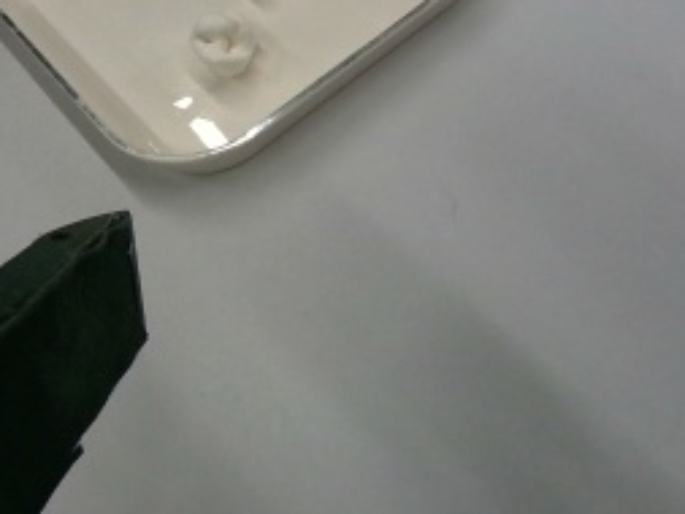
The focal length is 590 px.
Which thirds line would the white marshmallow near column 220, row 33 have to cross the centre of the frame to reach: right or left?

right

Bucketing x into two bins where bin 0 is the left half, which does the white marshmallow fall in, column 0 or column 1?

column 0

